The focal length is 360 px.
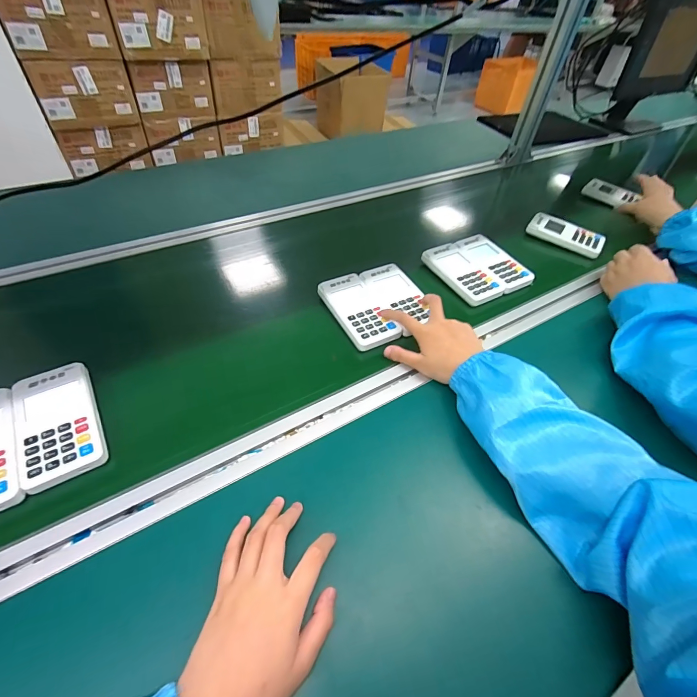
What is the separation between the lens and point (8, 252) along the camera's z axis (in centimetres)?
92.0

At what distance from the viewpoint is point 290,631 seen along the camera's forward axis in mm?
259

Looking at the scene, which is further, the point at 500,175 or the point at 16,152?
the point at 16,152

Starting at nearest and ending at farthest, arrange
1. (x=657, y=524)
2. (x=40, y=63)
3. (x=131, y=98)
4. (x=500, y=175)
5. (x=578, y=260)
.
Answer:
(x=657, y=524) < (x=578, y=260) < (x=500, y=175) < (x=40, y=63) < (x=131, y=98)

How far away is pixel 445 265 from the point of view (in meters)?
0.605

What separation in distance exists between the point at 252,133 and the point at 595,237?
1.441m

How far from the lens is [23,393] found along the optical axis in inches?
15.51

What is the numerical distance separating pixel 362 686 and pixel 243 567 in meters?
0.171

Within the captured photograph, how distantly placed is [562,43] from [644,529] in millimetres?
986

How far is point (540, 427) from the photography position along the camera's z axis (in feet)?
1.171

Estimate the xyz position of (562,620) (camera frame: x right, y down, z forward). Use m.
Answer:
(0.190, 0.242, 0.325)

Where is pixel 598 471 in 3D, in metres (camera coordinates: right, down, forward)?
(0.223, 0.109, 0.325)

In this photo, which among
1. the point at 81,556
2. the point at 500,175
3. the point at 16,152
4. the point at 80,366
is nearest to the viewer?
the point at 81,556

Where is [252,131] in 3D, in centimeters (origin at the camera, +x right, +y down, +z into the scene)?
(-41.3, -93.4, 157.4)

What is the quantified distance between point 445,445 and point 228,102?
163.2 centimetres

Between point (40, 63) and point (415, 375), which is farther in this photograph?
point (40, 63)

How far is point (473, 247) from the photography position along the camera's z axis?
2.116 feet

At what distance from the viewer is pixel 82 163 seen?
138.3 centimetres

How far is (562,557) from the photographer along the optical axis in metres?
0.334

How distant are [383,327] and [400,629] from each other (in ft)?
1.110

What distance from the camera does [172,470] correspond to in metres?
0.371

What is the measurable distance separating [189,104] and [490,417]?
5.398ft

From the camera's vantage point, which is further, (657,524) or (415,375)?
(415,375)
